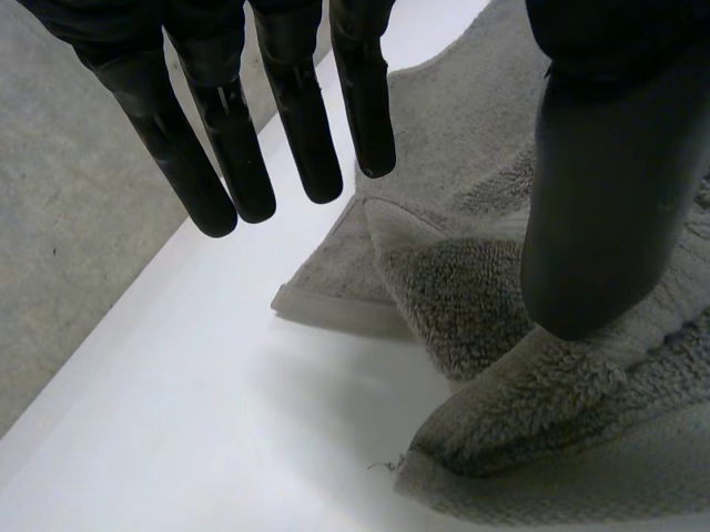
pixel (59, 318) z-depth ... 0.569m
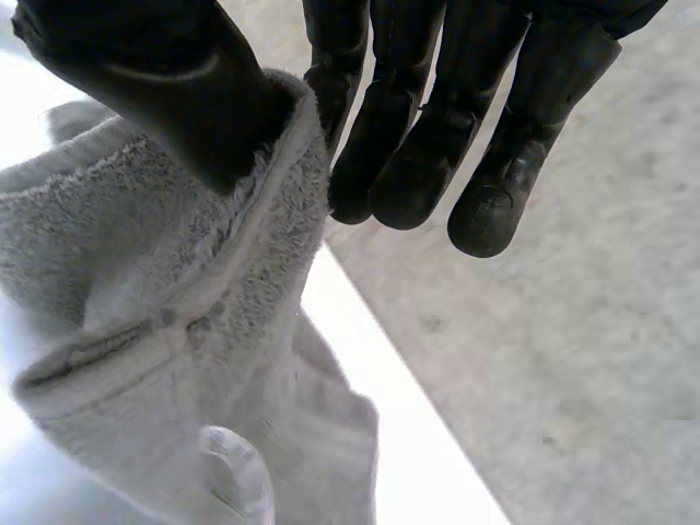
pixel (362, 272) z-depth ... 0.670m
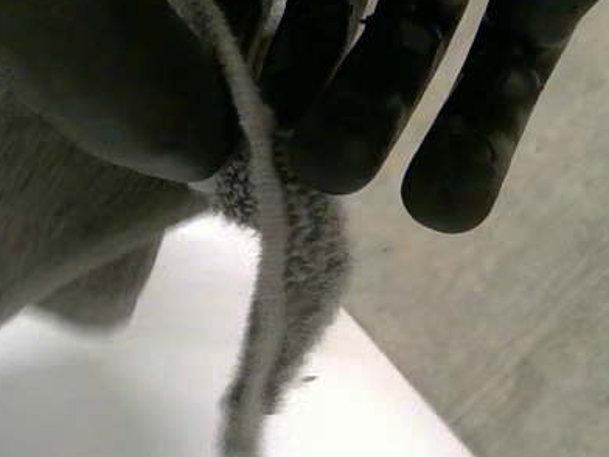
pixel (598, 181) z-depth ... 0.691m
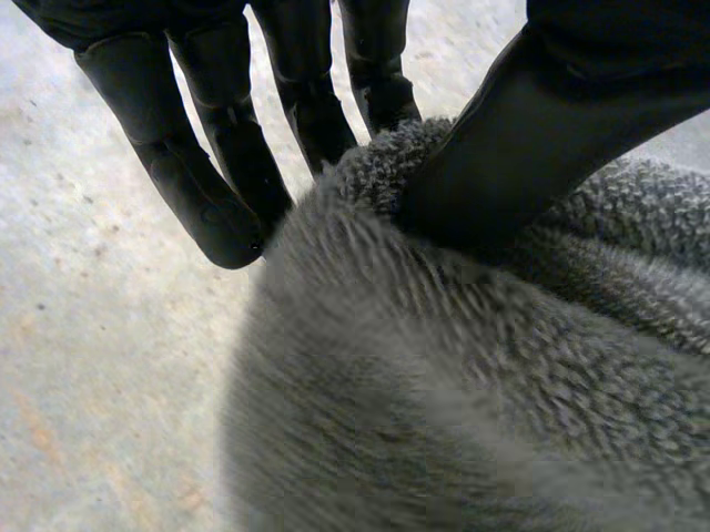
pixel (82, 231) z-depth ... 0.631m
